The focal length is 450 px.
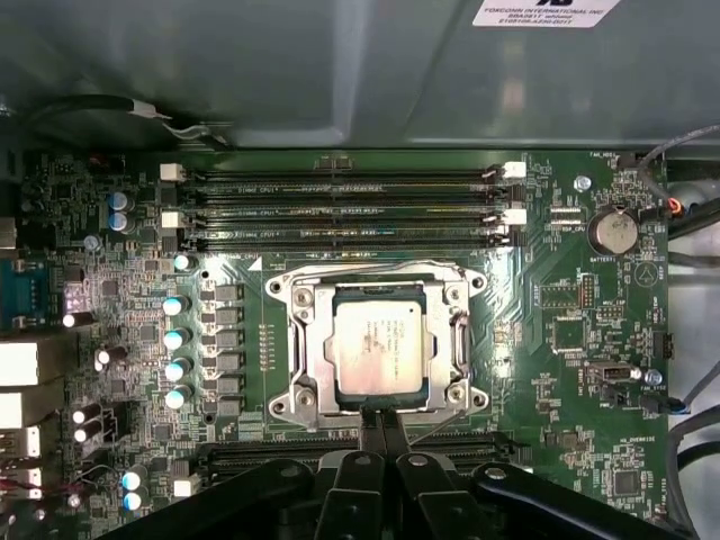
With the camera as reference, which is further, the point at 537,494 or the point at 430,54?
the point at 430,54

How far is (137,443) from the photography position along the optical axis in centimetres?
20.7

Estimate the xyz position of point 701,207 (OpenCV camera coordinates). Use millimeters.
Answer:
(178, -37, 228)

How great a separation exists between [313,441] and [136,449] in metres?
0.083

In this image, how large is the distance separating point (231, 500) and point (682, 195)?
0.856ft

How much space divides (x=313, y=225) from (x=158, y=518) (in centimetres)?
14.2

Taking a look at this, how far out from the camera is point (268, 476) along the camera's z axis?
103 millimetres

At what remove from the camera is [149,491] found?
0.680ft

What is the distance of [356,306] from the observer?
0.667ft

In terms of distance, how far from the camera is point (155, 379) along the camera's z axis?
0.677 ft

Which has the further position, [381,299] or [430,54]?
[381,299]

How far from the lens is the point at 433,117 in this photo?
0.569 feet

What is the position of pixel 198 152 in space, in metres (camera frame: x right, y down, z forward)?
(-0.074, -0.058, 0.205)

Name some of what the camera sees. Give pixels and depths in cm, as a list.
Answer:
- socket (302,349): 20.5 cm
- cpu (378,345): 20.4 cm

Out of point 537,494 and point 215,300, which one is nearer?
point 537,494

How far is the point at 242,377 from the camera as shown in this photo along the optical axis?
0.680ft

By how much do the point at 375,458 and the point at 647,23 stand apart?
0.417 ft

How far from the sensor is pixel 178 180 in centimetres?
19.0
